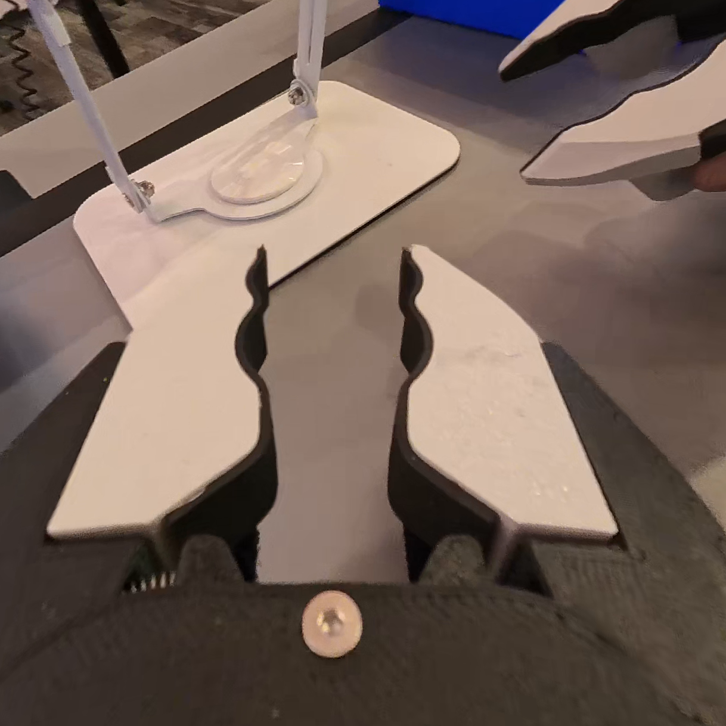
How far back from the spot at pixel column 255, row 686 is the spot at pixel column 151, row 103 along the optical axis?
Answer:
That's about 0.335 metres.
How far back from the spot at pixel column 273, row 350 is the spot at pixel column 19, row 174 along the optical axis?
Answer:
That's about 0.121 metres.
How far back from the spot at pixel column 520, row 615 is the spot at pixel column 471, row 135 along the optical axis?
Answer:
That's about 0.242 metres.
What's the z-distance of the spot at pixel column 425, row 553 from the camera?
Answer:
Roughly 0.175 metres from the viewpoint.
